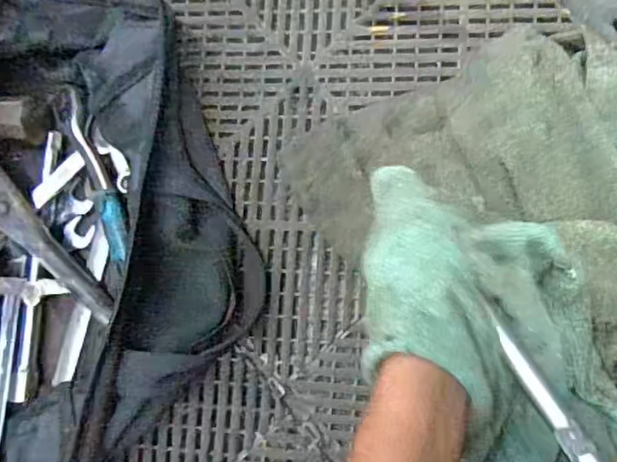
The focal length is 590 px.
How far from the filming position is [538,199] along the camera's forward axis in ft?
1.368

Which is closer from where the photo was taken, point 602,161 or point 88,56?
point 602,161

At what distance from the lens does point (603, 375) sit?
0.392m

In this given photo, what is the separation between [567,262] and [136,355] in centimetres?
33.2

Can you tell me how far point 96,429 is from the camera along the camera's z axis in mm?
469

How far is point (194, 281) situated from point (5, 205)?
0.176 metres

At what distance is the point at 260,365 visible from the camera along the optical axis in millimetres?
522

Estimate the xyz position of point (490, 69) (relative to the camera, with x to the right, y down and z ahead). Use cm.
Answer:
(14.3, -12.6, 46.0)

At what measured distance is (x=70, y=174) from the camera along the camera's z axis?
572mm

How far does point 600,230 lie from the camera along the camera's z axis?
401 mm

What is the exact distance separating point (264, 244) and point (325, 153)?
97 millimetres

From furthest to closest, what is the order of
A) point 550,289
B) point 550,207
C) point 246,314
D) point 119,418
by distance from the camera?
point 246,314, point 119,418, point 550,207, point 550,289

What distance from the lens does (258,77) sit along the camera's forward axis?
0.559m

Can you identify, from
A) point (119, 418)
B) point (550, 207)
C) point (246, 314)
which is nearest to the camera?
point (550, 207)

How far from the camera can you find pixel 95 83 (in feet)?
1.776

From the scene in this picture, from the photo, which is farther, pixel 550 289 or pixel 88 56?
pixel 88 56

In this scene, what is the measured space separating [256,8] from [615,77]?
1.055 feet

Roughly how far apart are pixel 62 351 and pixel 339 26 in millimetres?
387

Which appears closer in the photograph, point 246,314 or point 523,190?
point 523,190

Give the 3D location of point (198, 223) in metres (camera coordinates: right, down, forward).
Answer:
(-0.093, -0.005, 0.516)

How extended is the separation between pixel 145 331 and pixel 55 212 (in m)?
0.164

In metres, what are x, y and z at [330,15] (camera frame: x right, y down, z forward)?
(0.022, -0.196, 0.551)

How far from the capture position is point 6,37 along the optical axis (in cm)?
53.5
